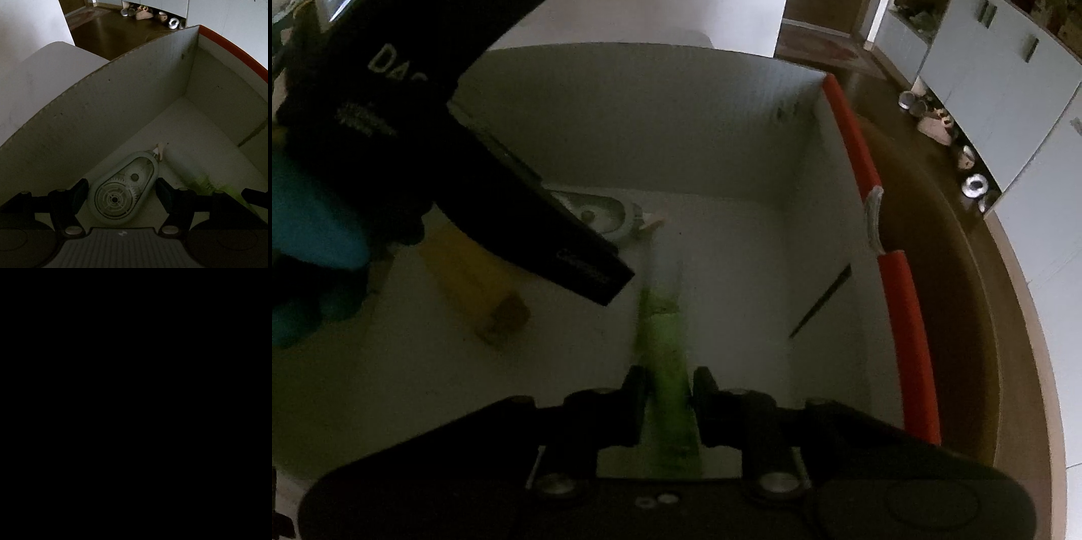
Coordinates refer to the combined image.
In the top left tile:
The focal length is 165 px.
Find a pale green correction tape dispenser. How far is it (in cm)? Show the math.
Position in the image: (124, 189)
Edges: (112, 168), (140, 206)
Size in pixels = √((140 − 112)² + (206 − 168)²) = 47 px
True size ≈ 4.5 cm
Distance = focal length × true size / size in pixels = 165 × 4.5 / 47 = 15.8 cm
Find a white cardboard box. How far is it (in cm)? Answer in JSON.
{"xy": [115, 110], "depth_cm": 13.5}
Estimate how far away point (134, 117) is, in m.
0.165
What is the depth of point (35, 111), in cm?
23.5
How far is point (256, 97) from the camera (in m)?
0.107
